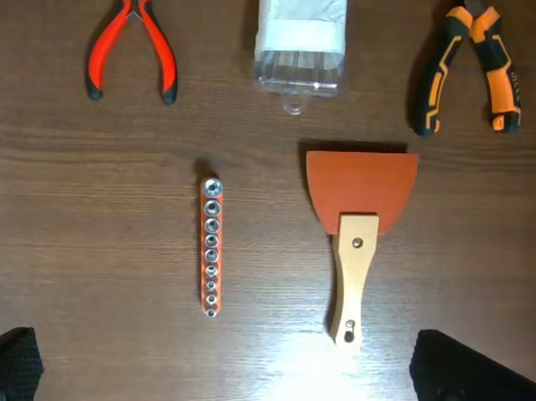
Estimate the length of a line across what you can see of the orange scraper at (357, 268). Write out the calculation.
Physical size ≈ 18.3 cm
Endpoints: (355, 353), (361, 153)
Apparent size = √((361 - 355)² + (353 - 153)²) = 200 px
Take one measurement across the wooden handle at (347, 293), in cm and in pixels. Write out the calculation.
Physical size ≈ 12.3 cm
Endpoints: (341, 347), (358, 214)
Apparent size = √((358 - 341)² + (347 - 214)²) = 134 px
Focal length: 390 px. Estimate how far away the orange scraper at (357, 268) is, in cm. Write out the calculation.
Distance = focal length × physical size / apparent size = 390 × 18.3 / 200 = 35.7 cm
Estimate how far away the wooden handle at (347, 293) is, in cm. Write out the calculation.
Distance = focal length × physical size / apparent size = 390 × 12.3 / 134 = 35.8 cm
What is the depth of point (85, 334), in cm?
34.6
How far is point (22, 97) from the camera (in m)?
0.311
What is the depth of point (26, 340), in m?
0.090
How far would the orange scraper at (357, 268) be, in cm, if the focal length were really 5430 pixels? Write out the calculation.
Distance = focal length × physical size / apparent size = 5430 × 18.3 / 200 = 496.8 cm
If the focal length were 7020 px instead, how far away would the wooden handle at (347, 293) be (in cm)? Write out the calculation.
Distance = focal length × physical size / apparent size = 7020 × 12.3 / 134 = 644.4 cm
